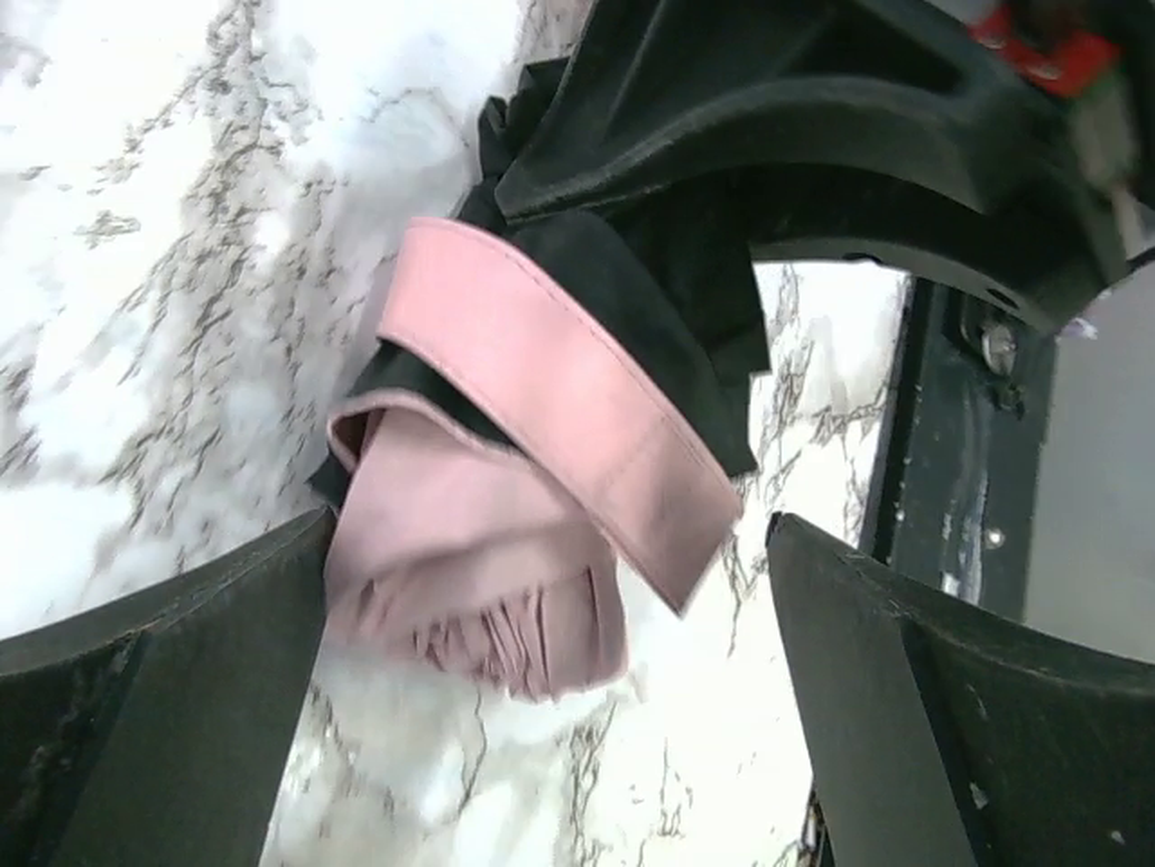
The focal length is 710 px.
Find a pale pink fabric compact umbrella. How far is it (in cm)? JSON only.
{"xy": [471, 568], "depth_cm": 13.3}
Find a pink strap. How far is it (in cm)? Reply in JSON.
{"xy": [471, 306], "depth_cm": 13.3}
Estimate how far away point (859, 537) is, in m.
0.294
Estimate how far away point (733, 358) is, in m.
0.157
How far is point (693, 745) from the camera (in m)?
0.233
